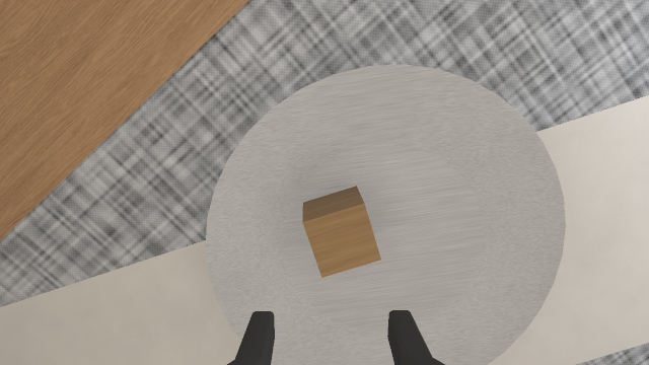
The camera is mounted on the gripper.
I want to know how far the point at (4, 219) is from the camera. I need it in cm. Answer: Roughly 97.7 cm.
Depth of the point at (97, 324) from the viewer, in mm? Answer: Roughly 323 mm.
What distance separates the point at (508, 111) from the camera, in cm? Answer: Roughly 27.5 cm.
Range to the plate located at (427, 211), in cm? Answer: Roughly 30.6 cm.
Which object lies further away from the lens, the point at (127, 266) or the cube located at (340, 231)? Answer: The point at (127, 266).
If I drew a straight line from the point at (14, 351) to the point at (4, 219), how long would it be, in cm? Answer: Roughly 83.3 cm.
